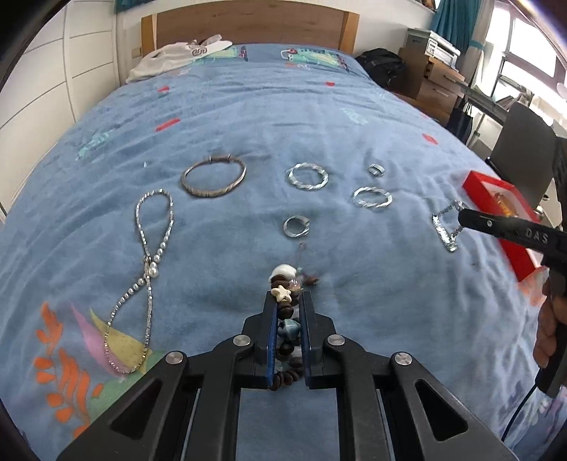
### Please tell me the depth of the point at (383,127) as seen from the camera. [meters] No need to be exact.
0.36 m.

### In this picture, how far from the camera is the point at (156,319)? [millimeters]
121 mm.

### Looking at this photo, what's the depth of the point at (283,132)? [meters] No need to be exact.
0.28 m.

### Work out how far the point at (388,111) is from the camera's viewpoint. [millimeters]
460 mm.

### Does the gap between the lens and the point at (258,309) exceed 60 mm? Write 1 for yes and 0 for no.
1

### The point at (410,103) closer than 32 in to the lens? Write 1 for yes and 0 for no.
0

